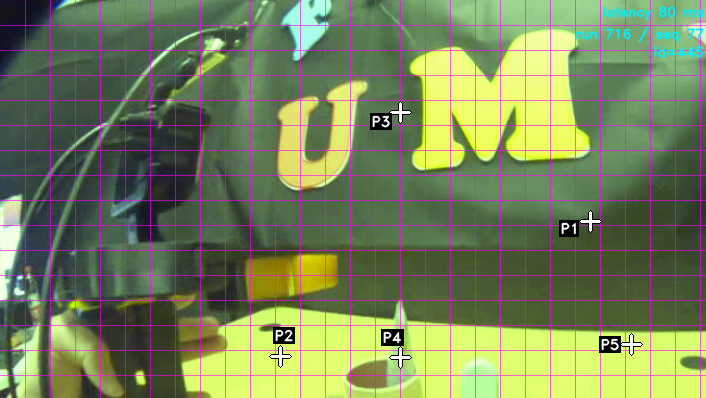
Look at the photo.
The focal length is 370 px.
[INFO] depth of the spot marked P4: 11.2 in
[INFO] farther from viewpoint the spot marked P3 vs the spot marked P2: the spot marked P3
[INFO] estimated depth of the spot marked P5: 15.4 in
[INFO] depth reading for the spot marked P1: 19.8 in
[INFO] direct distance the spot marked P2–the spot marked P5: 24.0 in
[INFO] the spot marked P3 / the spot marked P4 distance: 25.2 in
